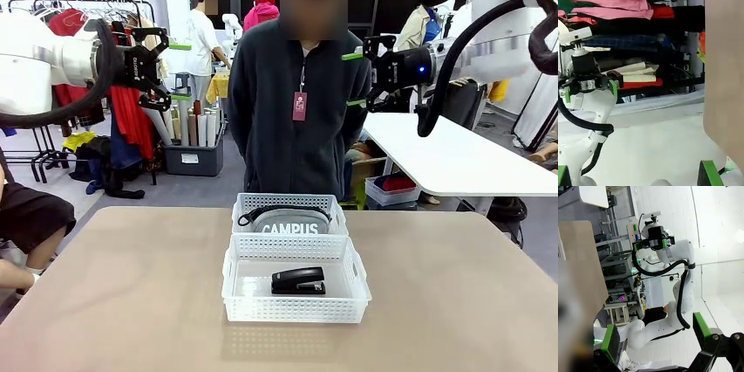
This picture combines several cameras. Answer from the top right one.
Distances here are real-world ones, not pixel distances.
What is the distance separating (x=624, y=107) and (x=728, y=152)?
5.034 feet

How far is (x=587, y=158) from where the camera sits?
0.744m

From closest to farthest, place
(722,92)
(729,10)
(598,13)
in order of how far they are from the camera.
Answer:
(729,10) < (722,92) < (598,13)

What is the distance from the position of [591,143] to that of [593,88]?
275 millimetres

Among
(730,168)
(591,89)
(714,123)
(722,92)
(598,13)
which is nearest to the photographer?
(591,89)

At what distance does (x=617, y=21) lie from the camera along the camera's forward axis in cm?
167.2

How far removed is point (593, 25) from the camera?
5.449 feet

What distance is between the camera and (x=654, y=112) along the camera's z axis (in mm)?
2132

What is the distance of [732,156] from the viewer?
79.2 cm

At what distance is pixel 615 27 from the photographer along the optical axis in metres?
1.688

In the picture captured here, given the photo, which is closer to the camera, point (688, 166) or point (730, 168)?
point (730, 168)

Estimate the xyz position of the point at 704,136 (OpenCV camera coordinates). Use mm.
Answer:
(486, 388, 2133)

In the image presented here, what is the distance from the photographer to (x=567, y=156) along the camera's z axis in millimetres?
719

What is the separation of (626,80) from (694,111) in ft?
2.150

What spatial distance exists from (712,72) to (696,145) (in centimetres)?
137.8

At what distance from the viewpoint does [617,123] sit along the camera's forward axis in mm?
1945

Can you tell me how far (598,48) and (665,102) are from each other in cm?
90.6

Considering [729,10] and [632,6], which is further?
[632,6]

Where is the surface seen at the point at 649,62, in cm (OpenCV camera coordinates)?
(-0.9, -25.4, 199.7)

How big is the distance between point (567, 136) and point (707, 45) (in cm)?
130.0

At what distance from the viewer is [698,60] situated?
109.62 inches

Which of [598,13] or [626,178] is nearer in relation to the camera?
[598,13]

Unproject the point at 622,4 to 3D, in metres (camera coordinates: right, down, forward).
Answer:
(-0.185, -0.607, 1.585)
